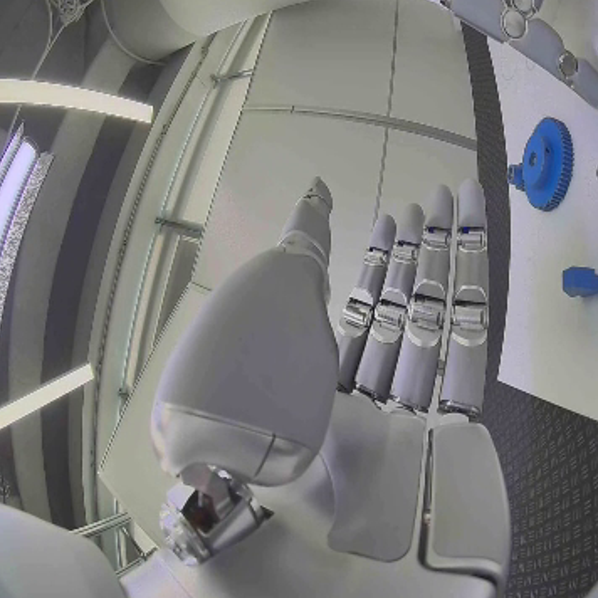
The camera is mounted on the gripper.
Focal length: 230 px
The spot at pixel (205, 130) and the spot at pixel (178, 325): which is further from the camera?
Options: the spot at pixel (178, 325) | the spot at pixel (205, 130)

the spot at pixel (205, 130)

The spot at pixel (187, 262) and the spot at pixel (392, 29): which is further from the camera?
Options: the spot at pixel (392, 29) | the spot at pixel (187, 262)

the spot at pixel (187, 262)

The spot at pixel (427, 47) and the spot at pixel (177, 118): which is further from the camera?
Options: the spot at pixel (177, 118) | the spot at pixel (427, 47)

the spot at pixel (177, 118)

